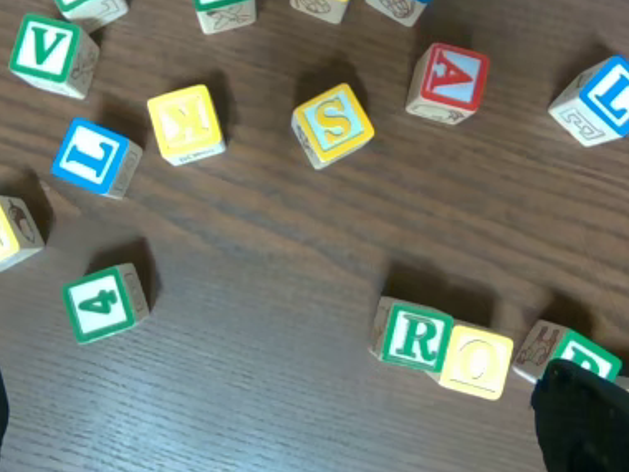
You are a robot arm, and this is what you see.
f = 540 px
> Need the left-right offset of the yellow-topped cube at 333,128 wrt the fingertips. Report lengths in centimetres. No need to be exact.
Right: 3 cm.
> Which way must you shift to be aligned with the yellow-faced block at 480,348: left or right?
Right.
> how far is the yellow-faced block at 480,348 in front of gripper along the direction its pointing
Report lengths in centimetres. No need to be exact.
12 cm.
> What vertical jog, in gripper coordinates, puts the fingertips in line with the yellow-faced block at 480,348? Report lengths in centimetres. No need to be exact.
Down: 10 cm.
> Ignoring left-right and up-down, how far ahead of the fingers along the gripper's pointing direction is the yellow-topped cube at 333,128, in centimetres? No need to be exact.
18 cm.
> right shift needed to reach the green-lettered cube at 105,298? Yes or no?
No.
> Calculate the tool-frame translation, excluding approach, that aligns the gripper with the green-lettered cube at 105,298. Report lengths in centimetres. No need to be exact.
Left: 8 cm; down: 8 cm.
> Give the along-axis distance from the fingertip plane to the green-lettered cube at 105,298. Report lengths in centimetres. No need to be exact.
14 cm.
